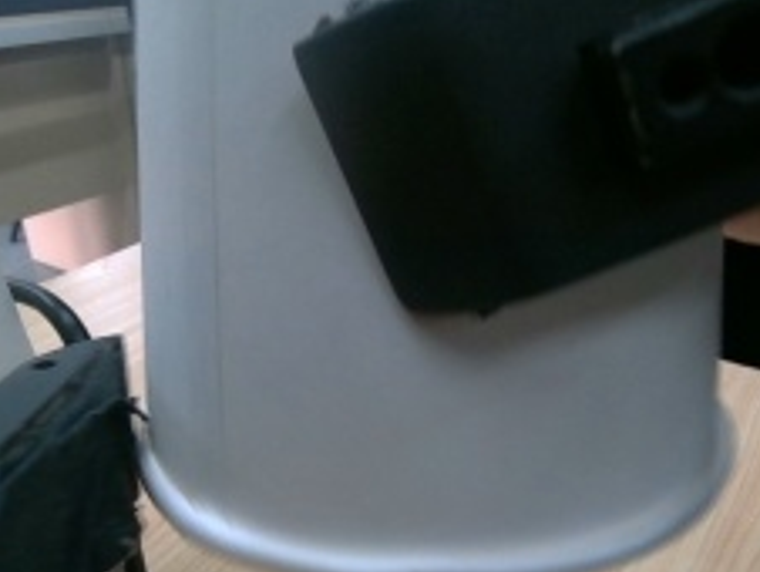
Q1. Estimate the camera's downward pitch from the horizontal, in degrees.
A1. 24°

